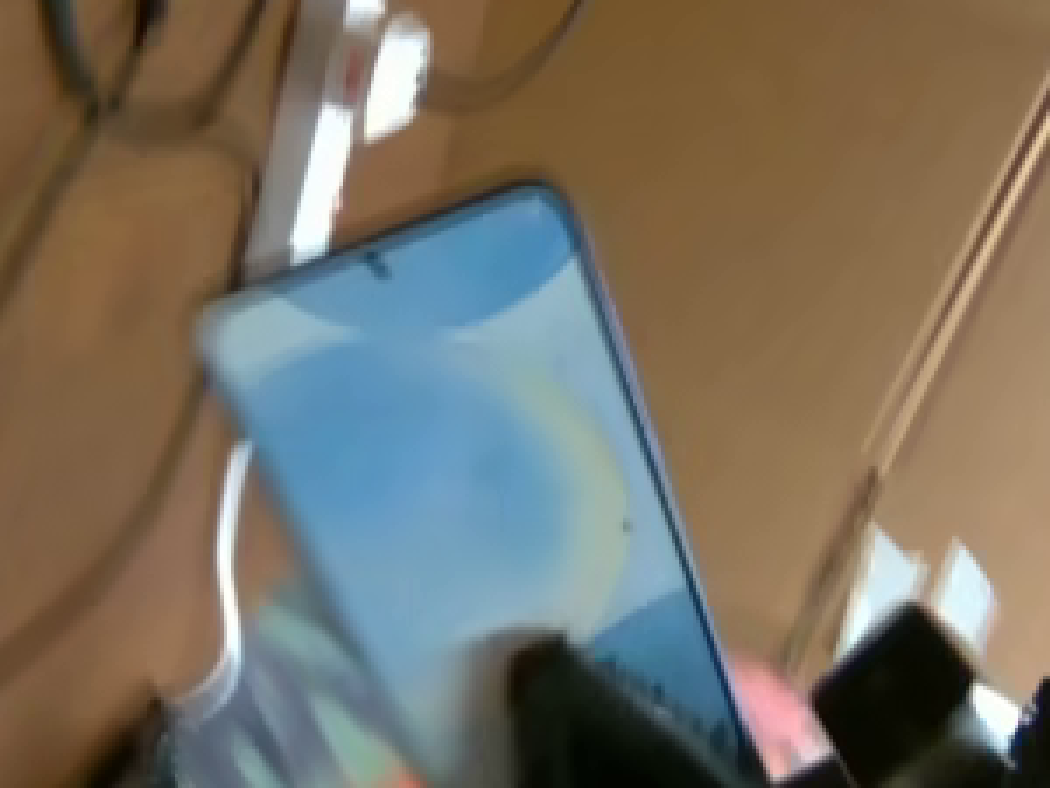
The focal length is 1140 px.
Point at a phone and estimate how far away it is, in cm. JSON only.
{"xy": [418, 369], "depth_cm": 23.2}
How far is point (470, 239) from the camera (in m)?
0.225
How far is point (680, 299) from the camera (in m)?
0.963
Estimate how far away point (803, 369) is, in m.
0.959
